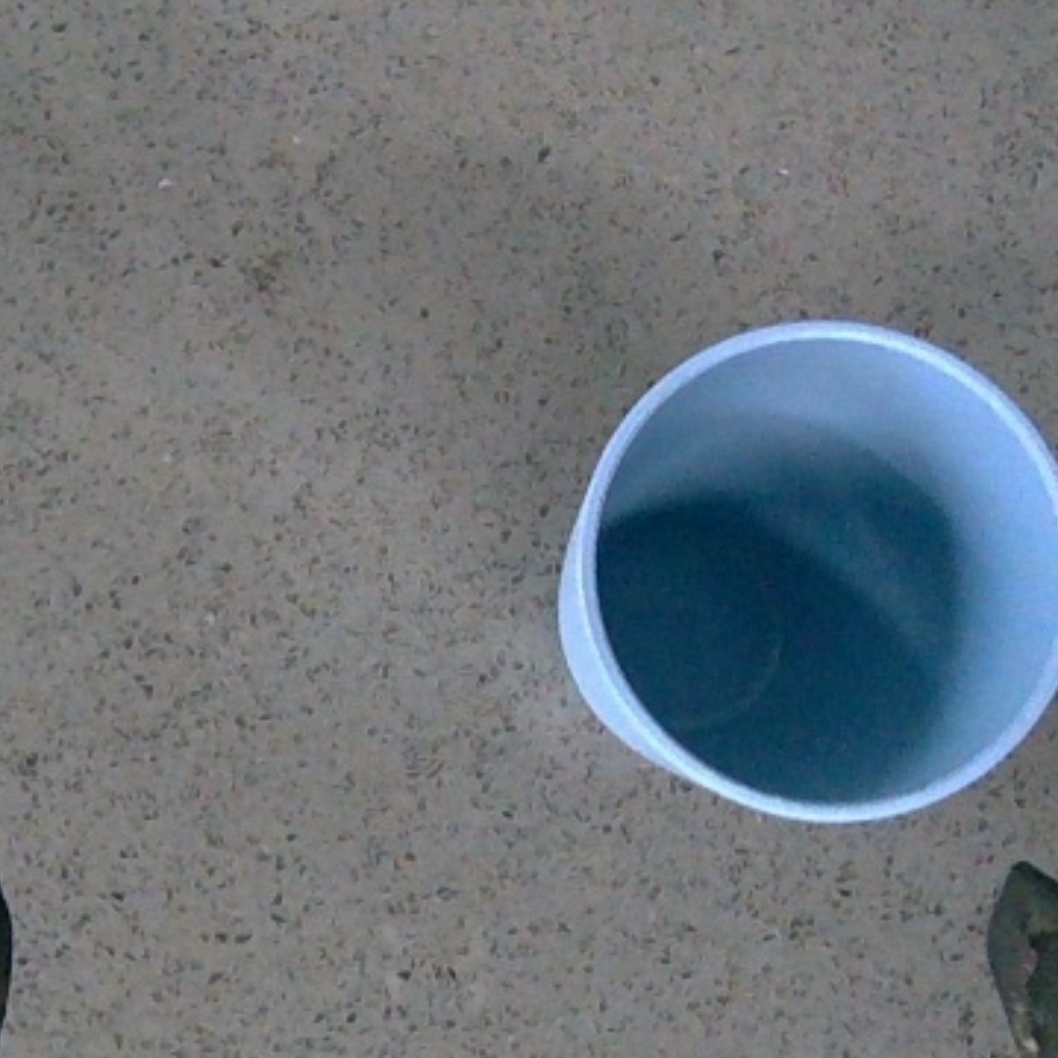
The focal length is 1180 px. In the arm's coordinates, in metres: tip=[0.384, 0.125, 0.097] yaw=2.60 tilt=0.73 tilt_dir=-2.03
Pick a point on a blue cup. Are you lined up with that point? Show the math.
Blue cup: pixel (827, 562)
Where the gripper would land if lowered vertically: (452, 903)
Offset right in the image ≈ 0.082 m
Offset up in the image ≈ 0.076 m
Image right, in the arm's axes = (cos(yaw), sin(yaw)) = (cos(2.60), sin(2.60)) = (-0.857, 0.516)
Image up, in the arm's axes = (-sin(yaw), cos(yaw)) = (-0.516, -0.857)
Move = offset right × image right + offset up × image up = 0.082 × (-0.857, 0.516) + 0.076 × (-0.516, -0.857) = (-0.109, -0.023) m
New position = tip + move = (0.384, 0.125) + (-0.109, -0.023) = (0.275, 0.102) m
Distance to move = √((-0.109)² + (-0.023)²) = 0.111 m
Lined up (within 0.02 m)? 0.111 ≥ 0.02, so no
